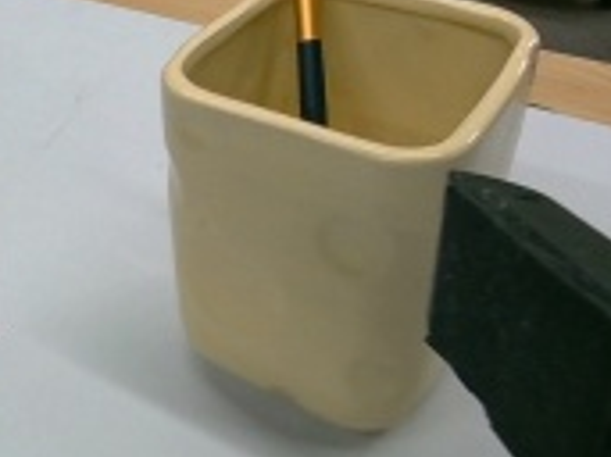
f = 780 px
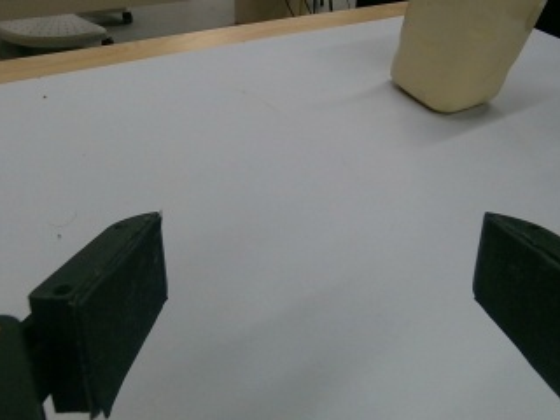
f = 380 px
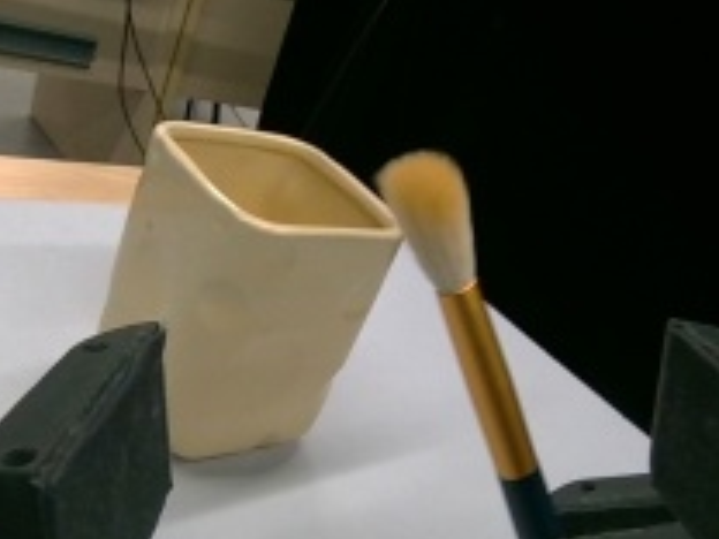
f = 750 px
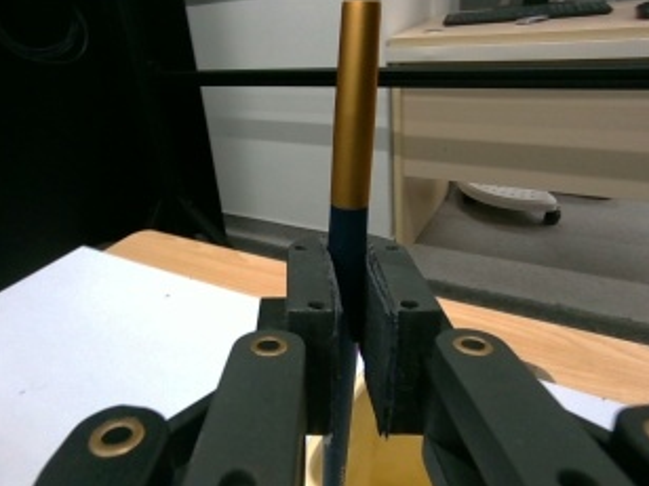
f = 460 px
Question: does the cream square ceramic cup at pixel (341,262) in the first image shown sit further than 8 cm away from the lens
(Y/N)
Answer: Y.

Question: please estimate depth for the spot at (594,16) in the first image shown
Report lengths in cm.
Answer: 173.0 cm.

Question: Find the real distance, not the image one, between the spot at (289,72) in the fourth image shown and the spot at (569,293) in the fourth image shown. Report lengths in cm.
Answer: 101.5 cm.

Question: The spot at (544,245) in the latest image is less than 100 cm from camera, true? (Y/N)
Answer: N.

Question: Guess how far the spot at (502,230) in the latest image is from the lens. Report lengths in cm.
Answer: 172.4 cm.

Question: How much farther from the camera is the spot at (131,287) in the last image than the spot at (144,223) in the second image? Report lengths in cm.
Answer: 41.8 cm.

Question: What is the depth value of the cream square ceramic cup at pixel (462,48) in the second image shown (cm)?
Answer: 28.7 cm.

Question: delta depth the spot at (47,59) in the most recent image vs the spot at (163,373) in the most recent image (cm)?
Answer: 75.6 cm.

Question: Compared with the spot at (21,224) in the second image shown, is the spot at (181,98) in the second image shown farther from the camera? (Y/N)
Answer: Y.

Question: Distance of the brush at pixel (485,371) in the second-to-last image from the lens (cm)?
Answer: 11.8 cm.

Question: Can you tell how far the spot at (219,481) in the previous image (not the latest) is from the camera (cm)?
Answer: 28.3 cm.

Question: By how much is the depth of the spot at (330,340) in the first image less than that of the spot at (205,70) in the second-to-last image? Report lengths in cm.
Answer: 139.8 cm.

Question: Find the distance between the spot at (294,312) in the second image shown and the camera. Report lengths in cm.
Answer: 18.8 cm.

